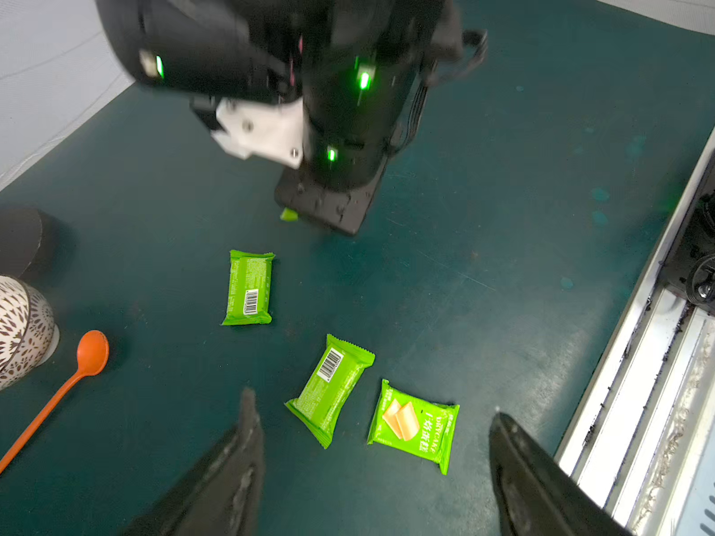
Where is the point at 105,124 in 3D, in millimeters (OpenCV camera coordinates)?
(-372, -201, 466)

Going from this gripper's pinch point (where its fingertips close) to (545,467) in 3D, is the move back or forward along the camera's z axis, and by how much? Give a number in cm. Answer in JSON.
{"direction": "back", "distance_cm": 2.5}

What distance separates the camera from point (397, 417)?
26.8 centimetres

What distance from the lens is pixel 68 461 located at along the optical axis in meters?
0.316

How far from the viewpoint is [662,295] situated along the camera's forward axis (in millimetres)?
278

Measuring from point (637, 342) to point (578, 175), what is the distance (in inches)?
7.01

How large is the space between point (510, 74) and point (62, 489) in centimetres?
66.3

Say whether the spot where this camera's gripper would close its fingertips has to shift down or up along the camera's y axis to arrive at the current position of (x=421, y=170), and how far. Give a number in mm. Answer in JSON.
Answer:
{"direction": "up", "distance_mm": 160}

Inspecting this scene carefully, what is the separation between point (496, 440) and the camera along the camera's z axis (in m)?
0.091

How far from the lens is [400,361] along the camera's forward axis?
0.975 feet

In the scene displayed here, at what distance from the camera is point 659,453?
0.787 feet

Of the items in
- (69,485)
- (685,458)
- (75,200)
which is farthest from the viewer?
(75,200)

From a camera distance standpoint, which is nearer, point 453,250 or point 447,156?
point 453,250

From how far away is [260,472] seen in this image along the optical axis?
9.6 cm

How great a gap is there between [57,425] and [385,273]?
0.363 meters

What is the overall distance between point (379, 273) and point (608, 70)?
15.79 inches

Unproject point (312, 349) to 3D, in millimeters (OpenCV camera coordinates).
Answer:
(-45, 77, 314)

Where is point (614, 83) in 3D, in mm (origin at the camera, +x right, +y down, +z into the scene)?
(335, -225, 363)

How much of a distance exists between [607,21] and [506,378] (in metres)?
0.495

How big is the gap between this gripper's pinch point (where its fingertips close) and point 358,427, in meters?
0.209

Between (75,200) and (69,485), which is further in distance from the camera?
(75,200)

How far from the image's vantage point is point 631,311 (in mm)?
279

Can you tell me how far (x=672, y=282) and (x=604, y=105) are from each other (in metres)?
0.222

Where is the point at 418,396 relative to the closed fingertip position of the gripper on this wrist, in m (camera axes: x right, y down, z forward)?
(0.053, 0.066, 0.188)

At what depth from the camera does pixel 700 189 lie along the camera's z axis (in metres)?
0.297

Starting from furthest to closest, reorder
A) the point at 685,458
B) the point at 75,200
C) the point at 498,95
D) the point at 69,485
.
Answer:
the point at 75,200, the point at 498,95, the point at 69,485, the point at 685,458
